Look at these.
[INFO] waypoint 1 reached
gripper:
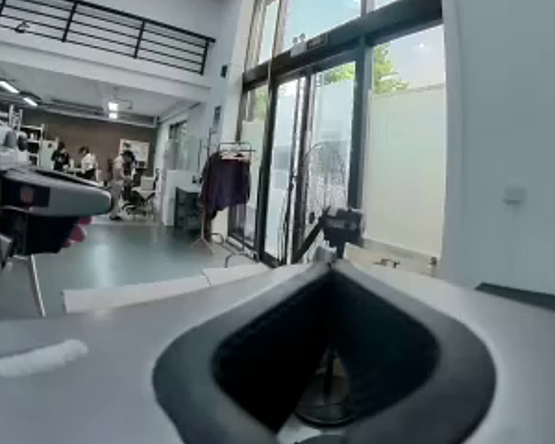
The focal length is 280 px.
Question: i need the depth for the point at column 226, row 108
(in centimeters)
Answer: about 409 centimetres

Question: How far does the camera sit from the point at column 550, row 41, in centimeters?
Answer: about 75 centimetres

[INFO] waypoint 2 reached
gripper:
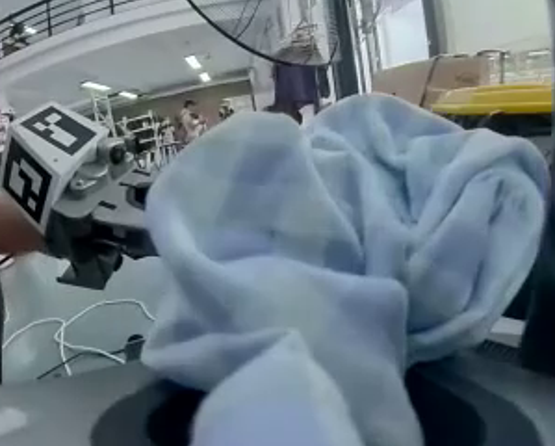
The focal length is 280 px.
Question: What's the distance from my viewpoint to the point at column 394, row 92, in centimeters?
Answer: about 99 centimetres

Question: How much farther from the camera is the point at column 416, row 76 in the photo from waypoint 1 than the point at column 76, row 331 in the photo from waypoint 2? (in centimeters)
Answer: 86 centimetres

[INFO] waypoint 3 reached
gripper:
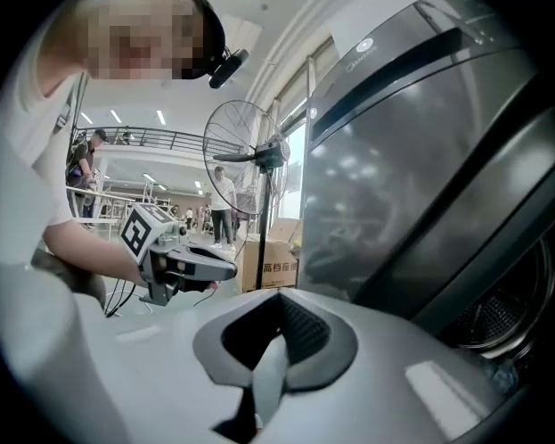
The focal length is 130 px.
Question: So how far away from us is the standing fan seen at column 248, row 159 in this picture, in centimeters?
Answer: about 75 centimetres

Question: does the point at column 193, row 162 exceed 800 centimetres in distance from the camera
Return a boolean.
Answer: false

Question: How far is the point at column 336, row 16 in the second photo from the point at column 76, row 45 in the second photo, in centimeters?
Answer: about 523 centimetres

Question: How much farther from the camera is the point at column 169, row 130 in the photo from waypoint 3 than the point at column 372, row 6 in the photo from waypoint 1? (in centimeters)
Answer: 157 centimetres

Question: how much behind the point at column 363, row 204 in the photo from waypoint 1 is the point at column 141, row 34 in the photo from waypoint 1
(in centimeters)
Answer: about 163 centimetres

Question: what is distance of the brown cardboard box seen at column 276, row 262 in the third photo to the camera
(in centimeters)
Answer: about 105 centimetres

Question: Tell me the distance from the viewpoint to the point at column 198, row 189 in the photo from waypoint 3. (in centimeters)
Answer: about 546 centimetres

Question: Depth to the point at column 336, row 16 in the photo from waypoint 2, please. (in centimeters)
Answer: about 54 centimetres

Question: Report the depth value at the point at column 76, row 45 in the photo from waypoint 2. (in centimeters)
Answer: about 364 centimetres

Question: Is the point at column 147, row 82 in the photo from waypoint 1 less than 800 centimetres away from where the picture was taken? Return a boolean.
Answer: true

